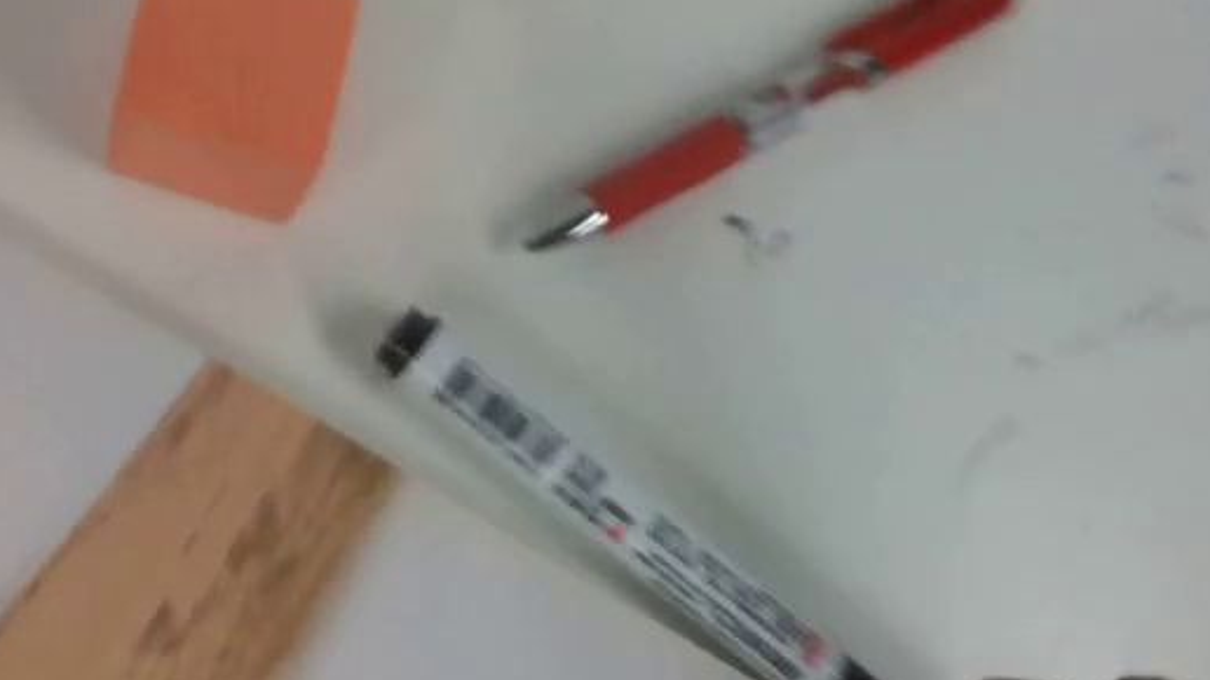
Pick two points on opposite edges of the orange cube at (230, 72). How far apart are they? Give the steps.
Actual size ≈ 3.4 cm
Endpoints: (130, 47), (339, 99)
Apparent size = √((339 - 130)² + (99 - 47)²) = 215 px
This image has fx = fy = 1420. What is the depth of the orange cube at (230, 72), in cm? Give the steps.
Distance from the camera = focal length × actual size / apparent size = 1420 × 3.4 / 215 = 22.5 cm
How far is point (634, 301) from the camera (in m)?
0.288
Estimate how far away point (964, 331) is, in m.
0.311
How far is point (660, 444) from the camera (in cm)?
28.7
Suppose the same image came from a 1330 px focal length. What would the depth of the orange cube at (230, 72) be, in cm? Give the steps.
Distance from the camera = focal length × actual size / apparent size = 1330 × 3.4 / 215 = 21.0 cm
